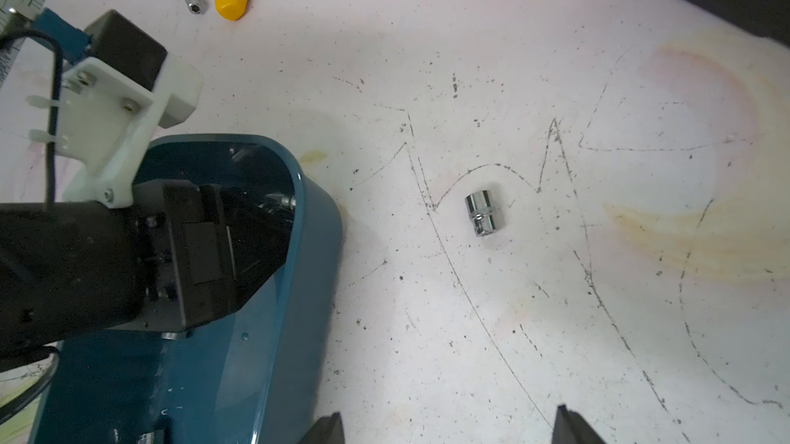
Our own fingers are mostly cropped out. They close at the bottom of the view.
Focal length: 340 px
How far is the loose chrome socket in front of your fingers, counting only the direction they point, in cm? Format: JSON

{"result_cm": 13.9}

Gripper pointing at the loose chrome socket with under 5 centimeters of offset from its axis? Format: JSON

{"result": true}

